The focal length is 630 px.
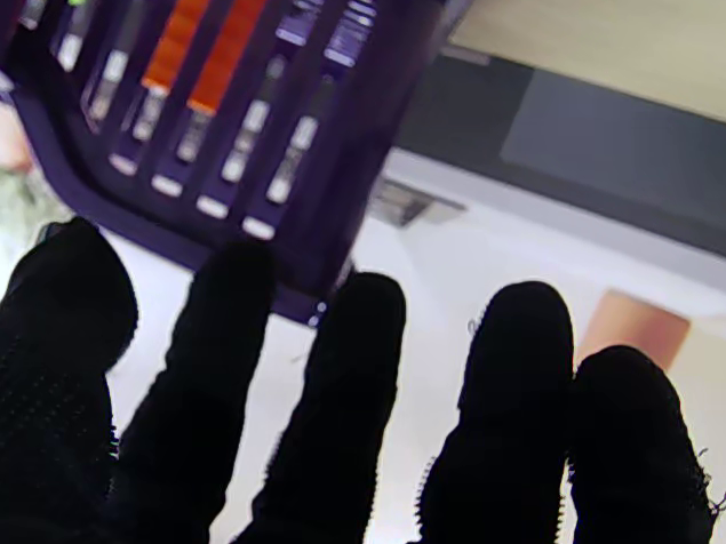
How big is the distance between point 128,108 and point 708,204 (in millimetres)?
499

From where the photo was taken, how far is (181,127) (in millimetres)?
240

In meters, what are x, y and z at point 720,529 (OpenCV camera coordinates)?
(0.285, 0.210, 0.564)

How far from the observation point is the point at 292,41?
24.0cm

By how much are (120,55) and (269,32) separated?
6.1 cm

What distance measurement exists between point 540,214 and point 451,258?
0.306 ft

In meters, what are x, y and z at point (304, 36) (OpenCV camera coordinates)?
(-0.023, -0.090, 0.241)

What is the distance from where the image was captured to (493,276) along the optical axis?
2.148 feet

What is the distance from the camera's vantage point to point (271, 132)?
0.797 feet

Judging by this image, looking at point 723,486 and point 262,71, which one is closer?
point 262,71

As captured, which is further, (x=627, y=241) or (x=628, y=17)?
(x=627, y=241)

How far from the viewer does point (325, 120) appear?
24.5 cm

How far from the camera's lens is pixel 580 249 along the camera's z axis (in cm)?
61.9

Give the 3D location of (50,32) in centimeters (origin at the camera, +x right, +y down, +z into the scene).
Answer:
(-12.3, -9.5, 23.1)

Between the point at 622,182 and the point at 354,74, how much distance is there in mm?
423

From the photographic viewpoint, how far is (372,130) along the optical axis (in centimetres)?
25.1

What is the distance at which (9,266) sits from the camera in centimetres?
77.9

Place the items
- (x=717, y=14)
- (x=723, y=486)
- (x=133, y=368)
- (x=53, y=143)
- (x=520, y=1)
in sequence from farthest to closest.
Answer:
(x=133, y=368) > (x=723, y=486) > (x=520, y=1) > (x=717, y=14) > (x=53, y=143)

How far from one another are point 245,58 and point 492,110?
0.45 metres

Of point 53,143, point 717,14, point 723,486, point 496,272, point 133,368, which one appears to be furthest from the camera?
point 133,368

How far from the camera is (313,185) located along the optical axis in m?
0.25

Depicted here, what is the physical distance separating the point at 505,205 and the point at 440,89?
0.447 feet

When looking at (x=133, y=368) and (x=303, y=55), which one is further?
(x=133, y=368)
